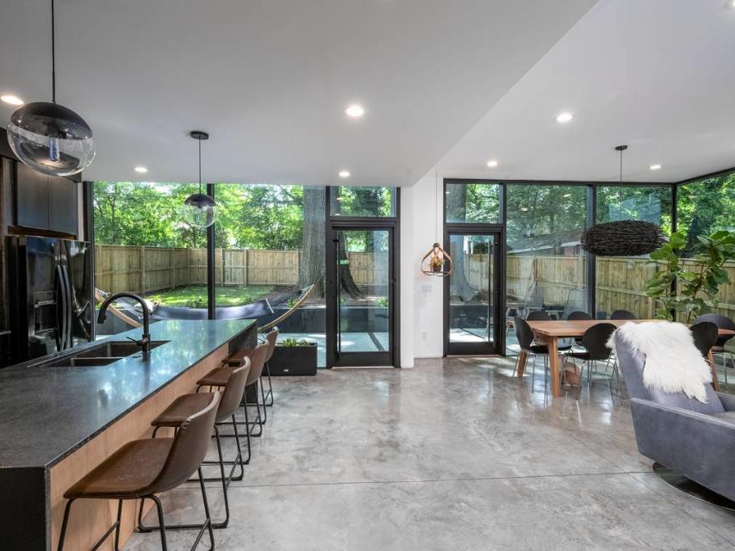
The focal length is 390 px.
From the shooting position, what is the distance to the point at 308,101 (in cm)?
250

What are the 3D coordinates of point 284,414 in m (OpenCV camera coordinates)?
(-0.74, 1.25, 3.49)

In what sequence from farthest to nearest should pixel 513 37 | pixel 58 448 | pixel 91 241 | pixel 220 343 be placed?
pixel 91 241, pixel 220 343, pixel 513 37, pixel 58 448

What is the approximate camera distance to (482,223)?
573 centimetres

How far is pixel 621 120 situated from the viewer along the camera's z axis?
11.4 feet

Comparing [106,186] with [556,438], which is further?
[106,186]

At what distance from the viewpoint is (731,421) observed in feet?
7.93

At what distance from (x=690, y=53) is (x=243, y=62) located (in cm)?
260

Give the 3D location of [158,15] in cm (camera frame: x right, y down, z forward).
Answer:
(-87, -109, 161)

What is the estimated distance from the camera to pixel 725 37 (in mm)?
2244

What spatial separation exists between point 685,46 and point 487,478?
280 cm

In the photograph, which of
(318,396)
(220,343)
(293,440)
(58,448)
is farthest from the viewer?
(318,396)

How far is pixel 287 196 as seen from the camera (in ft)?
16.6

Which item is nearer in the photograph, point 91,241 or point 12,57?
point 12,57

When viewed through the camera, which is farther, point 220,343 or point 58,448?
point 220,343

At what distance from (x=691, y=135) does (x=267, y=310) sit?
4.95 meters

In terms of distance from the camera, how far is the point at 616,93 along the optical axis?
292 cm

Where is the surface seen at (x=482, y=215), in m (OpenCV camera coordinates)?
(1.67, -0.87, 5.75)

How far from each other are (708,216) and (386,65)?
227 inches

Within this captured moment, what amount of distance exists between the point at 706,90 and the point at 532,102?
120 centimetres

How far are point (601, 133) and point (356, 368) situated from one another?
3728 millimetres

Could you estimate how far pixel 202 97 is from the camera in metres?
2.43

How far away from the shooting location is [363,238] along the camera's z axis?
5.17 metres
